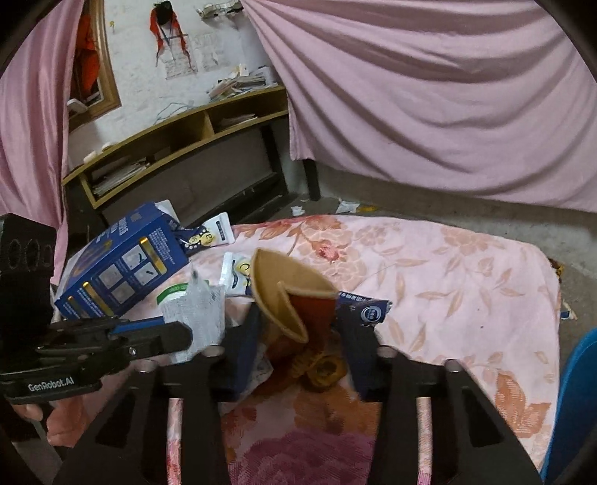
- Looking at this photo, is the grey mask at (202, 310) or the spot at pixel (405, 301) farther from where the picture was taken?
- the spot at pixel (405, 301)
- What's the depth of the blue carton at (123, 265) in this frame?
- 7.8 inches
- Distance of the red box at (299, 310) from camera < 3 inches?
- nope
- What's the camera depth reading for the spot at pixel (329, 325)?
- 3.8 inches
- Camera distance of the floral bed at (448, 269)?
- 6.8 inches
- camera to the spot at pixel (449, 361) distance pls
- 2.5 inches
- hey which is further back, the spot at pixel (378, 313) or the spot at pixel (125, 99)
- the spot at pixel (125, 99)
